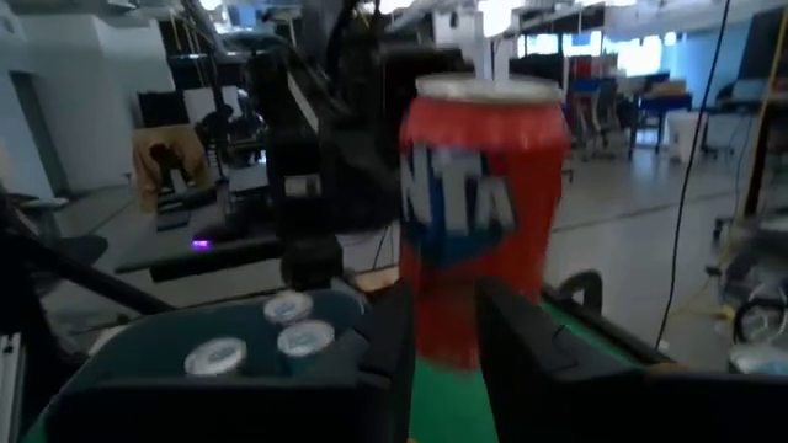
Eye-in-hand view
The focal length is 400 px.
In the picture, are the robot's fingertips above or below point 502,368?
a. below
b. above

b

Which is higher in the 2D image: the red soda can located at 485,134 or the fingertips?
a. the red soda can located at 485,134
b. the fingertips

a

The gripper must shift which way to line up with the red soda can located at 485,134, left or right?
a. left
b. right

b

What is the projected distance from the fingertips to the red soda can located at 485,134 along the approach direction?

18 millimeters

